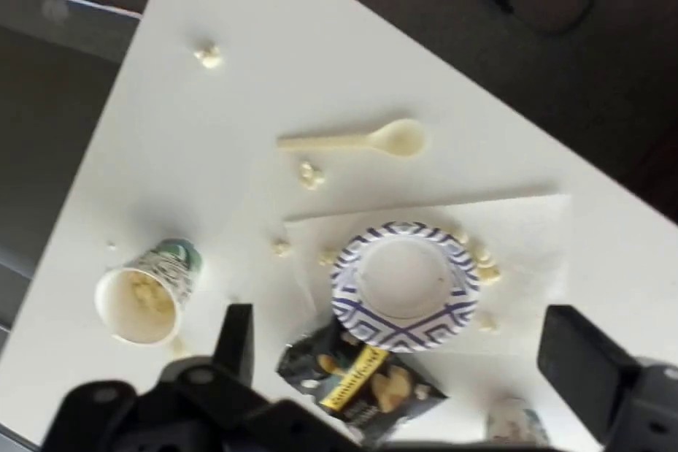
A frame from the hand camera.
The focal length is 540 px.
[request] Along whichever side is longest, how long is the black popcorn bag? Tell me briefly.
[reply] Estimated 14.9 cm.
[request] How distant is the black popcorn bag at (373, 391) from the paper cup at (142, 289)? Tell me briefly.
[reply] Around 28.3 cm.
